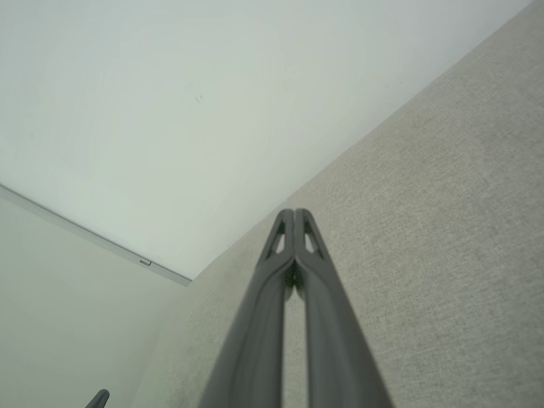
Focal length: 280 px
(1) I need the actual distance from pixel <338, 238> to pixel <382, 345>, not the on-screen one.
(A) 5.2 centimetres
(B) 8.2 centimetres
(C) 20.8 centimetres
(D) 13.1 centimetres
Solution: (D) 13.1 centimetres
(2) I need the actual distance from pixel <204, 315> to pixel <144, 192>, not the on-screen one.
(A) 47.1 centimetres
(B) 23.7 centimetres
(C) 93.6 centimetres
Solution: (A) 47.1 centimetres
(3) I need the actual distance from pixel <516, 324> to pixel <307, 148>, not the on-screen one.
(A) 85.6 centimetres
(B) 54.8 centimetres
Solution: (B) 54.8 centimetres
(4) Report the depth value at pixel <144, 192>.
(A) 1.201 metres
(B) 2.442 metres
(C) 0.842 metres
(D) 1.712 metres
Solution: (C) 0.842 metres
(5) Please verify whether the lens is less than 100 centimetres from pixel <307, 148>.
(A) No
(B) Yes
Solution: (B) Yes
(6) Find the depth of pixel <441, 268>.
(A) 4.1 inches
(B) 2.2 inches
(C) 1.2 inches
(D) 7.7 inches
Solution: (D) 7.7 inches
